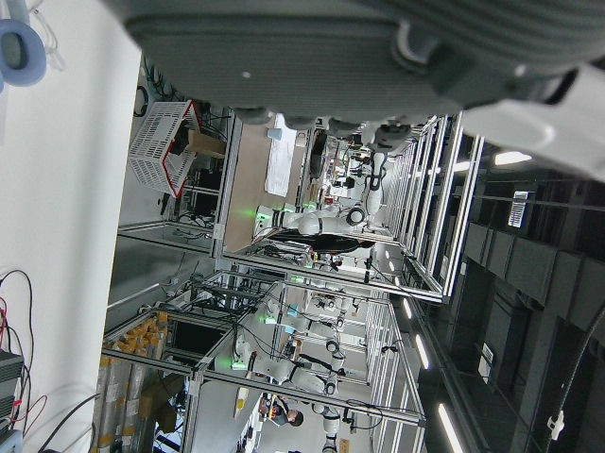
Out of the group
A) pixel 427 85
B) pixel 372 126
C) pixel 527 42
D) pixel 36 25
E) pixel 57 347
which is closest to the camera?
pixel 527 42

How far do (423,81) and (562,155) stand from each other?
0.136 feet

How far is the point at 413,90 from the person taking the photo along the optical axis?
0.324ft

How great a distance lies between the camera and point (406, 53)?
0.288 feet

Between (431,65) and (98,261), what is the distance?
1089 millimetres

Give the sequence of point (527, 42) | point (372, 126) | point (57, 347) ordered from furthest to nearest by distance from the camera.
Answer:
point (57, 347) > point (372, 126) > point (527, 42)

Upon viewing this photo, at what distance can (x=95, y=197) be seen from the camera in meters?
1.003

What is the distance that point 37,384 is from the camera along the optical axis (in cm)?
95.8

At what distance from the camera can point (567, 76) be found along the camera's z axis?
89 mm

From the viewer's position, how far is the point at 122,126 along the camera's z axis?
3.389ft

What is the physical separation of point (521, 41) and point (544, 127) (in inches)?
1.33

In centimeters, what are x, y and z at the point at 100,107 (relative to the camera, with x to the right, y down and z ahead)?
(-45.2, -26.2, 97.1)

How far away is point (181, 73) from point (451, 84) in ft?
0.208

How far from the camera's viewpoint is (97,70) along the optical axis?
37.42 inches

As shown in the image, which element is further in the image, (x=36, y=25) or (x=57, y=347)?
(x=57, y=347)

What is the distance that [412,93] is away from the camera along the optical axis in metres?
0.100

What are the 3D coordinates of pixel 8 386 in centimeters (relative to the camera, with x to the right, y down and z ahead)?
(-57.2, 31.5, 84.4)

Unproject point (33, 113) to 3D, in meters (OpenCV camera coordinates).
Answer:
(-0.528, -0.217, 0.851)

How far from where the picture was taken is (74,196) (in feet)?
3.140

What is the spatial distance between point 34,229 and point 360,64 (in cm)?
98.6

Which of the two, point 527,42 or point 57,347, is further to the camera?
point 57,347

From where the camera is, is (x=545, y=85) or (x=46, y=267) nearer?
(x=545, y=85)

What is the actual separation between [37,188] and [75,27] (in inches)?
13.25
